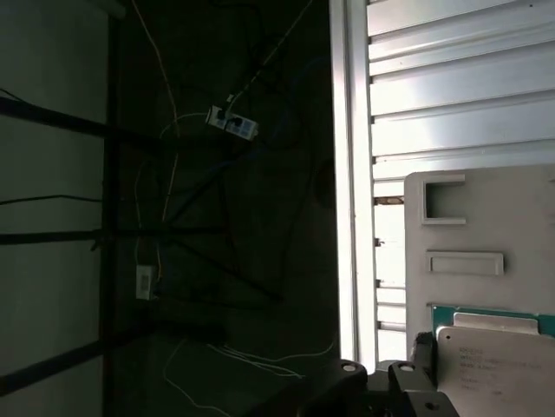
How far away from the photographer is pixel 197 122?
124.2 cm

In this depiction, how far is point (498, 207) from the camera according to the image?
0.271 meters

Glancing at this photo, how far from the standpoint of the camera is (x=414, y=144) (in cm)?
29.9

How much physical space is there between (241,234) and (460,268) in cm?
93.7

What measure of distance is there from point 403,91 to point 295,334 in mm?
929

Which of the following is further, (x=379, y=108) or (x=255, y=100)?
(x=255, y=100)

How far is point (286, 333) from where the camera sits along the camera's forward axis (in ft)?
3.623

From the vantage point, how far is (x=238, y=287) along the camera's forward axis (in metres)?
1.174

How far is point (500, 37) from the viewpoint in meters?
0.280

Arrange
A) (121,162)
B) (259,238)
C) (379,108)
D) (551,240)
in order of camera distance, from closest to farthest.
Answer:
(551,240) < (379,108) < (259,238) < (121,162)

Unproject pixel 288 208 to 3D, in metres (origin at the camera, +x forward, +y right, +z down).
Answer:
(1.110, 0.040, -0.023)

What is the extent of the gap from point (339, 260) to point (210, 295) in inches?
38.46

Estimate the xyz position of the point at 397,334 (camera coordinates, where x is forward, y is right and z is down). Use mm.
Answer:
(301, 107, 104)

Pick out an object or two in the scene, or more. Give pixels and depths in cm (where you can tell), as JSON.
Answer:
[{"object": "cpu", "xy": [499, 369]}, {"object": "grey fixture plate", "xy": [486, 218], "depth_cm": 27.4}]

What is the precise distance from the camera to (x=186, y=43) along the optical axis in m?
1.268

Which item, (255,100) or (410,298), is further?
(255,100)

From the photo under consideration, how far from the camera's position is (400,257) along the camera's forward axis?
301 millimetres

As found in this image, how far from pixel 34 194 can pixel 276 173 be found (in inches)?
33.51
